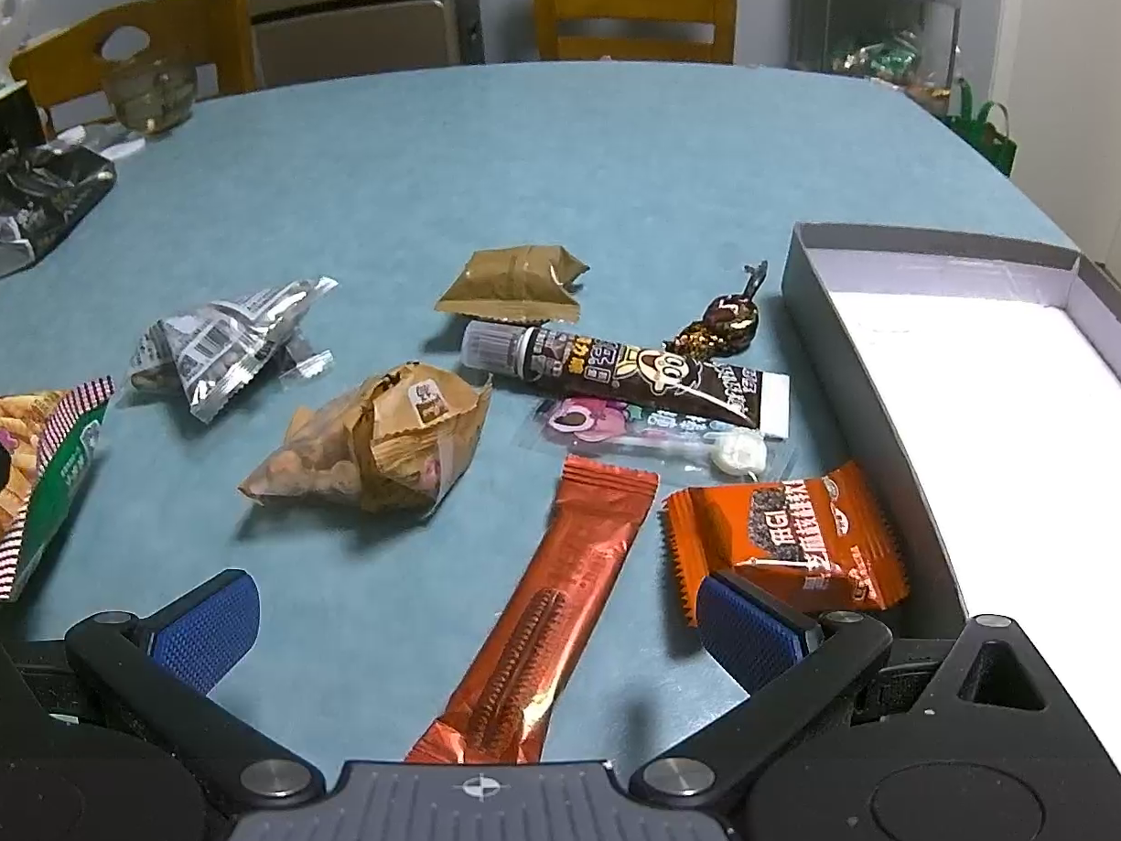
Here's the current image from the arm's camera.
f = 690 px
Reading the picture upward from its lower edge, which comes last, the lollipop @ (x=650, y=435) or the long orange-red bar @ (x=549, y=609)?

the lollipop

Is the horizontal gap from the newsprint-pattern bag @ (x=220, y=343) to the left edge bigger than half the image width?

no

